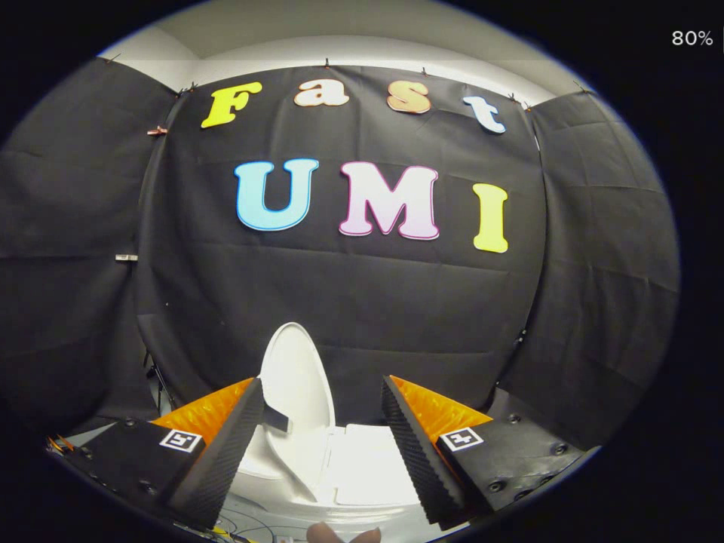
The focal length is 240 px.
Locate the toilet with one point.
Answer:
[358,467]

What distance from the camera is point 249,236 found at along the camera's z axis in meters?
0.869

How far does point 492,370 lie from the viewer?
97.2 centimetres

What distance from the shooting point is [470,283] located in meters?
0.910

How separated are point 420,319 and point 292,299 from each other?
0.511 m

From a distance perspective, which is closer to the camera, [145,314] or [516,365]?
[145,314]

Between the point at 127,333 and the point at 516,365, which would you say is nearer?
the point at 127,333

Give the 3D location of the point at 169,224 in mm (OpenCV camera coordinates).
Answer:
(-877, -262, 839)

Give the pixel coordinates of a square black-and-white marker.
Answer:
(180, 440)

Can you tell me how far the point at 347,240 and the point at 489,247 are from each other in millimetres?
579

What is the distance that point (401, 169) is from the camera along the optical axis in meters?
0.868

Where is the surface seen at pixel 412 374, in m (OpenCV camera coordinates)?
(0.238, 0.511, 0.961)

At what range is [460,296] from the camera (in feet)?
3.008

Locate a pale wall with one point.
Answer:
(366, 45)

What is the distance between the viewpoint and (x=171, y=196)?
81.5 centimetres

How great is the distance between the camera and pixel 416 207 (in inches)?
34.72

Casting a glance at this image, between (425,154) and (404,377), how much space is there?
42.60 inches

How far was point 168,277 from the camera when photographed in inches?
33.52

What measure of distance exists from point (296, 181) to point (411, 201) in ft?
1.471
